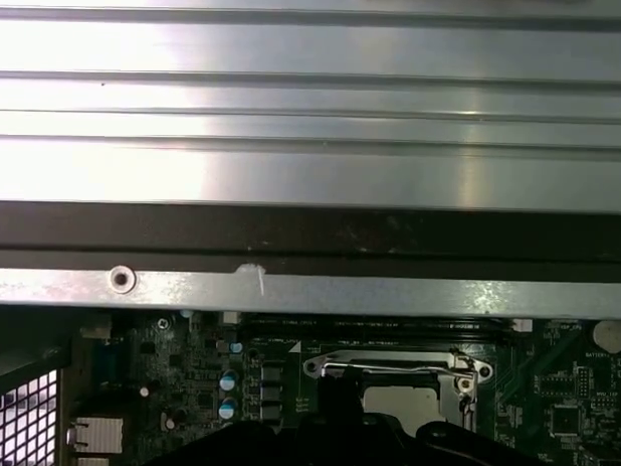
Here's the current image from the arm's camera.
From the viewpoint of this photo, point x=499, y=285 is 6.9 cm away.
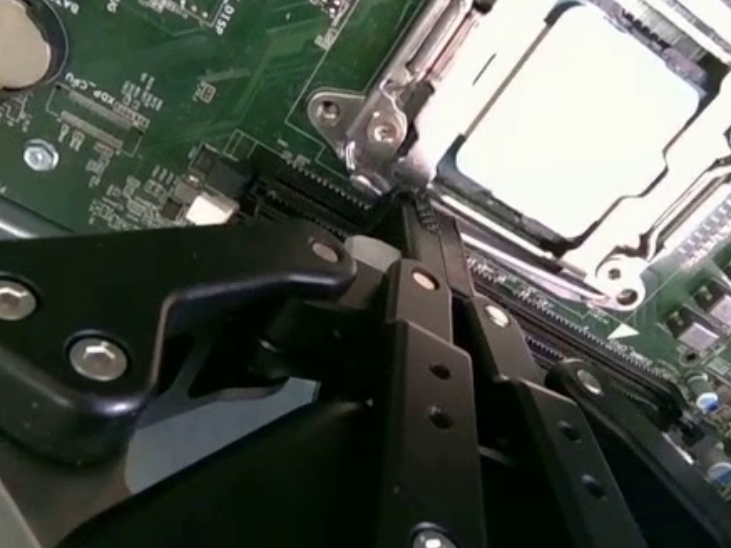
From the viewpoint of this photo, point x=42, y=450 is 7.1 cm away.
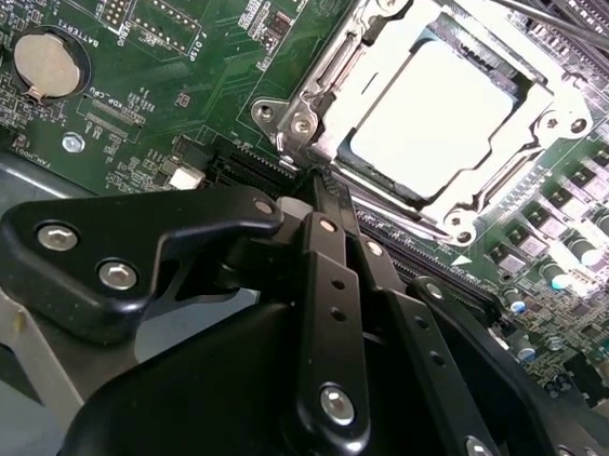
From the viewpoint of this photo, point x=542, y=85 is 13.9 cm away.
